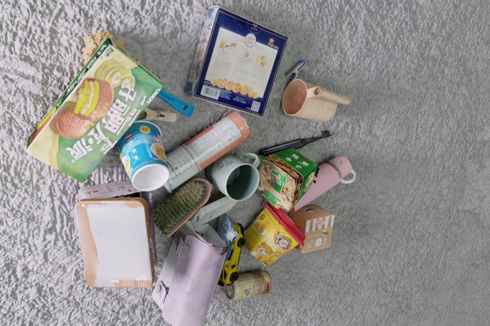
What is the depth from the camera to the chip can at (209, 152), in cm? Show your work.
Edges: (163, 185), (248, 126)
Actual size across the line of sight ≈ 21.7 cm
Apparent size = √((248 − 163)² + (185 − 126)²) = 103 px
Focal length ≈ 430 px
Distance = focal length × actual size / apparent size = 430 × 21.7 / 103 = 90.6 cm
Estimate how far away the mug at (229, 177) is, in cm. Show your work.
Edges: (205, 176), (259, 176)
Actual size across the line of sight ≈ 11.7 cm
Apparent size = 259 − 205 = 54 px
Distance = focal length × actual size / apparent size = 430 × 11.7 / 54 = 93.2 cm
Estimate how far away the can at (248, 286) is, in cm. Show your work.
Edges: (224, 289), (271, 279)
Actual size across the line of sight ≈ 12.3 cm
Apparent size = √((271 − 224)² + (289 − 279)²) = 48 px
Distance = focal length × actual size / apparent size = 430 × 12.3 / 48 = 110.2 cm
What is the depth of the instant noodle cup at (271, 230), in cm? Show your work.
Edges: (264, 202), (301, 244)
Actual size across the line of sight ≈ 13.9 cm
Apparent size = √((301 − 264)² + (244 − 202)²) = 56 px
Distance = focal length × actual size / apparent size = 430 × 13.9 / 56 = 106.7 cm
